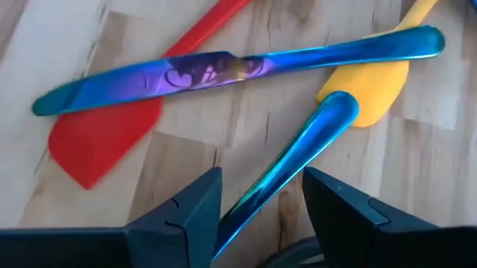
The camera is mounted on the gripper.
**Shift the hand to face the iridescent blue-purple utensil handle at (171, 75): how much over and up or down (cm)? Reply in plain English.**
Move 4.9 cm to the left and 4.0 cm up to align with the iridescent blue-purple utensil handle at (171, 75).

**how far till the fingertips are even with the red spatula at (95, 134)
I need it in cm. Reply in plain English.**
About 1.9 cm.

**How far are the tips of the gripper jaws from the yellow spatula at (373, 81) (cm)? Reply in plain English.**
About 8.9 cm from the yellow spatula at (373, 81).

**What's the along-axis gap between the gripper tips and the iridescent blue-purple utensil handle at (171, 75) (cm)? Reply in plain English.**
Roughly 3.5 cm.

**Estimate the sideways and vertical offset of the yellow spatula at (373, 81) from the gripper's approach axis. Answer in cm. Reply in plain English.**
To line the gripper up with the yellow spatula at (373, 81) in its own frame, it should move 6.6 cm to the right and 3.5 cm up.

